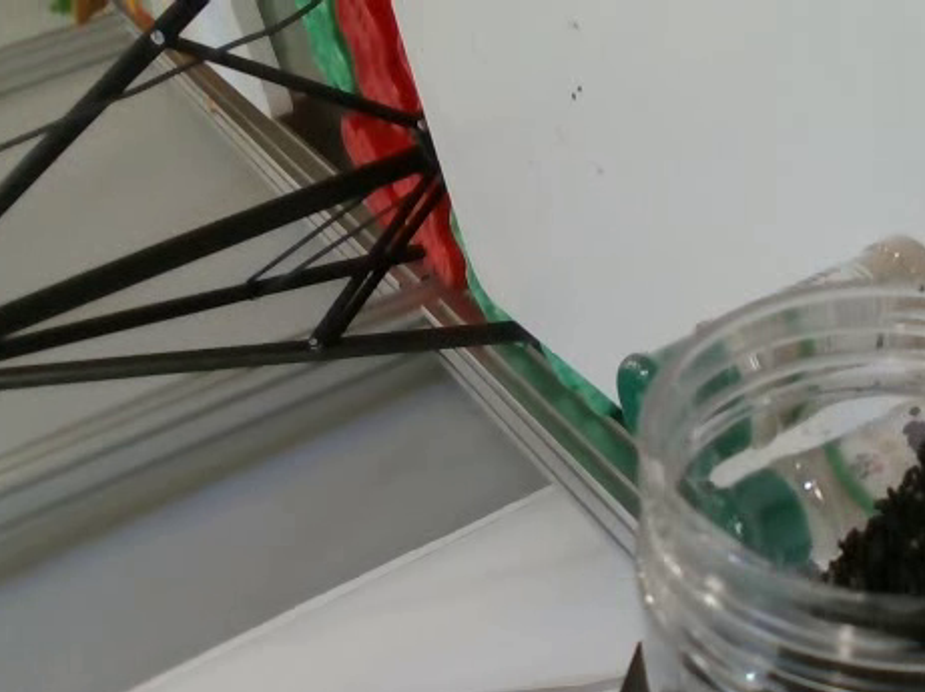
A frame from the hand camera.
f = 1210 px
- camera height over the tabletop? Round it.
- around 22 cm
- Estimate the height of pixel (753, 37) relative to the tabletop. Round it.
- around 0 cm
